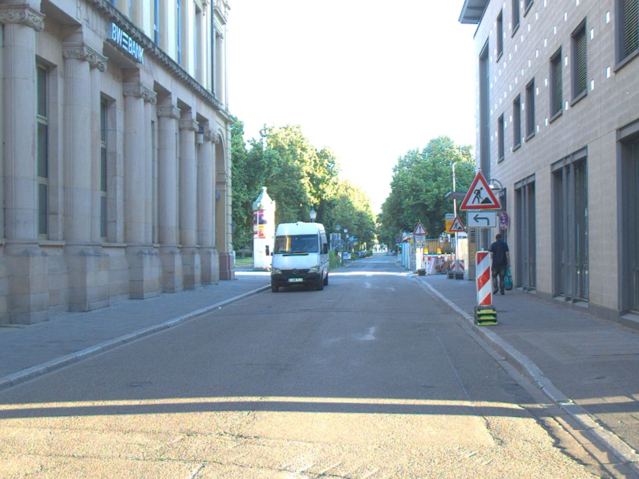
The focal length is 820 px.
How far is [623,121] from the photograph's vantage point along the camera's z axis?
47.8ft

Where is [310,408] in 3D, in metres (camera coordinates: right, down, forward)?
(-0.09, 1.57, 7.97)

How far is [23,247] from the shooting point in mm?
16301

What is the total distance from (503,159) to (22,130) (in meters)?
17.9

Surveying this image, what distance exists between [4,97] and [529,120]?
1489cm

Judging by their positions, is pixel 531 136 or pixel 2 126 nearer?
pixel 2 126

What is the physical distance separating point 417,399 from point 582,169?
1174cm

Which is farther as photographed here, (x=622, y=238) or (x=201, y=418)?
(x=622, y=238)

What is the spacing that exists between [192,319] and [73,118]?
522cm

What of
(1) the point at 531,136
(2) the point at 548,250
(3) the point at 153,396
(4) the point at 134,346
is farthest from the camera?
(1) the point at 531,136

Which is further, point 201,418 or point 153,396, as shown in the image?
point 153,396

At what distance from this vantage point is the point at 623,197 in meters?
14.9

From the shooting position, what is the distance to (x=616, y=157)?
15.0 m

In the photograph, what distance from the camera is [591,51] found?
1689cm

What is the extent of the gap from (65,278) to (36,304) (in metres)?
2.46

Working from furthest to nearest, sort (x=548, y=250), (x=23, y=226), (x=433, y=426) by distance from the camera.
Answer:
1. (x=548, y=250)
2. (x=23, y=226)
3. (x=433, y=426)

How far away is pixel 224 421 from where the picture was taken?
7.57 metres

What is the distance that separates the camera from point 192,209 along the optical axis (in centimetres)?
3022

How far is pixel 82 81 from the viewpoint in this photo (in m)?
19.4

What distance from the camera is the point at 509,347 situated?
39.8ft

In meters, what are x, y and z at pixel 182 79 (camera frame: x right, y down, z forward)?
(-4.61, -5.16, 27.98)

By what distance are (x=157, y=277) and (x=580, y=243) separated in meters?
12.6

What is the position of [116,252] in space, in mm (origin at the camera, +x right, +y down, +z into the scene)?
(-5544, 356, 22765)
